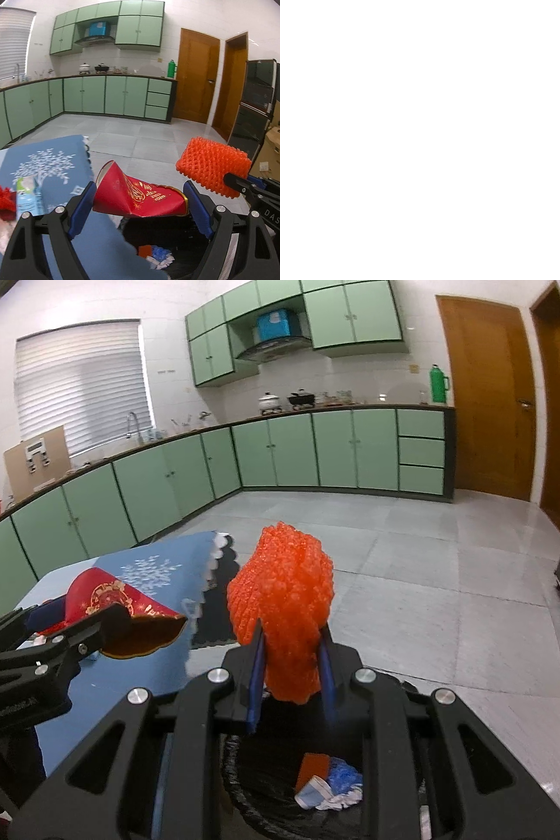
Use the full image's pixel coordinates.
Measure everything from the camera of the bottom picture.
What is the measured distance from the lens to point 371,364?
1.882 meters

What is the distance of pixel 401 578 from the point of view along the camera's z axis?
3.600 ft

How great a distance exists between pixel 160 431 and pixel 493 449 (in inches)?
129.46

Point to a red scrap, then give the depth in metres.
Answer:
(311, 769), 0.450 metres

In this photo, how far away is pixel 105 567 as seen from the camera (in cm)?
51.3

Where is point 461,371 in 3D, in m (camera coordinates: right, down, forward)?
(1.573, -1.695, 1.454)

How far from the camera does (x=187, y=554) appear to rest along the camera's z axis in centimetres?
48.7

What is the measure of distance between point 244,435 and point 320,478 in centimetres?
91.8

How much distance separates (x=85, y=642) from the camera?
9.5 cm

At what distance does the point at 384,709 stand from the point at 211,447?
2.634 meters

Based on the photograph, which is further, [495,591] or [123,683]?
[495,591]

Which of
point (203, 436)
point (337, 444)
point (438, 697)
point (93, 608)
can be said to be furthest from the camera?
point (203, 436)

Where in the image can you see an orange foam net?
[284, 599]

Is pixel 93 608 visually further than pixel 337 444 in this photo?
No

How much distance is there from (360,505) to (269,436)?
1.105 m

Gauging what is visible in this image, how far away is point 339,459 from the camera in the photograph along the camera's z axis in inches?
81.98

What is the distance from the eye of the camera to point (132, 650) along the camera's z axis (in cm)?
13.8

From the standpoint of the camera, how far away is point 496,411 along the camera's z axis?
57.66 inches

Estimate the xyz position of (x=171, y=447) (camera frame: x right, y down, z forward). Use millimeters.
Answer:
(-929, -950, 1959)
